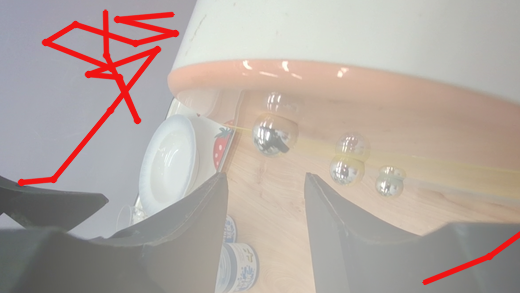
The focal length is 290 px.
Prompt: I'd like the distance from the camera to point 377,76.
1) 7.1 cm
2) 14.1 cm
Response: 1

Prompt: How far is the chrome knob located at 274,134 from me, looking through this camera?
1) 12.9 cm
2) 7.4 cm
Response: 1

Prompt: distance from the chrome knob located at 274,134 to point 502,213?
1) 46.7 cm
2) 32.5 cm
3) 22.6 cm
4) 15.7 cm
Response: 3

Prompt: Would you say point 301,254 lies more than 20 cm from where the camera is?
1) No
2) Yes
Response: 2

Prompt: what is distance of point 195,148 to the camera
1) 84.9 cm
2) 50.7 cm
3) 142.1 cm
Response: 2

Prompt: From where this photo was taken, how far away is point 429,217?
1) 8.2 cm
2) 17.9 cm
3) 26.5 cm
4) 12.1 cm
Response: 3

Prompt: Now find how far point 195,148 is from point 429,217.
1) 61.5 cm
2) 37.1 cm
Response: 2

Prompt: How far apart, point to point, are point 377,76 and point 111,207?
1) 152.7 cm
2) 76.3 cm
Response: 2

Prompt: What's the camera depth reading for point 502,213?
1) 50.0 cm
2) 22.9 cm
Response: 2

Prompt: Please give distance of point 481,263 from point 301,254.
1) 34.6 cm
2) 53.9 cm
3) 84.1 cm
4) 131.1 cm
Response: 1

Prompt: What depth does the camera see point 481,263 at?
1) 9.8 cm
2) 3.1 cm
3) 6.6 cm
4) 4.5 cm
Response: 2

